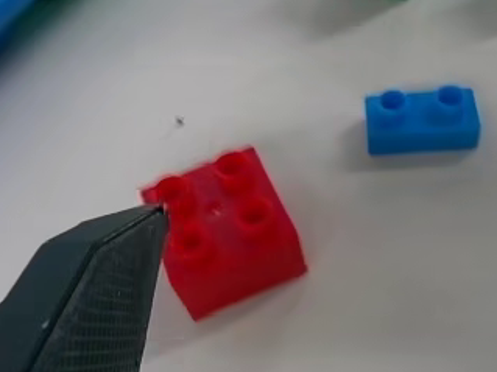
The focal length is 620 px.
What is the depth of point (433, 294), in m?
0.143
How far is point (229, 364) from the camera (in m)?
0.140
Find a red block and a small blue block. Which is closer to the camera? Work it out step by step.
Red block: at (225, 231), depth ≈ 14.7 cm
Small blue block: at (421, 119), depth ≈ 17.0 cm
Depths: 14.7 < 17.0
Closer to the camera: red block
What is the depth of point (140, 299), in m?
0.089
